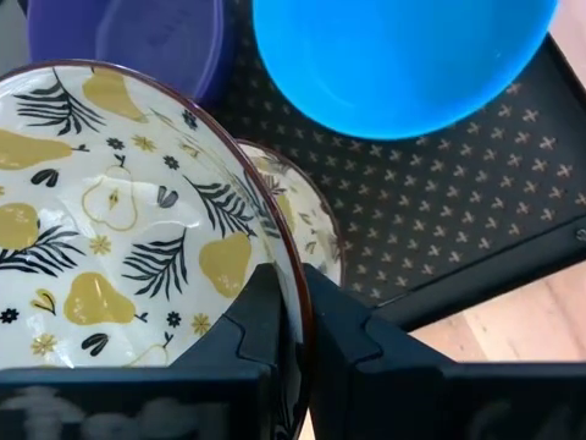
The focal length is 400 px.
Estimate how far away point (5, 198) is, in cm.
12.7
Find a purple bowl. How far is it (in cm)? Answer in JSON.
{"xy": [166, 38], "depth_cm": 24.3}
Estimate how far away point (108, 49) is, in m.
0.256
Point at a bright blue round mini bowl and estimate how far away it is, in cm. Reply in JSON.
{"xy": [386, 67], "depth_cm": 20.2}
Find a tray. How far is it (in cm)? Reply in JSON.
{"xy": [492, 201], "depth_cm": 20.4}
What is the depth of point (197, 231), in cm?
12.8
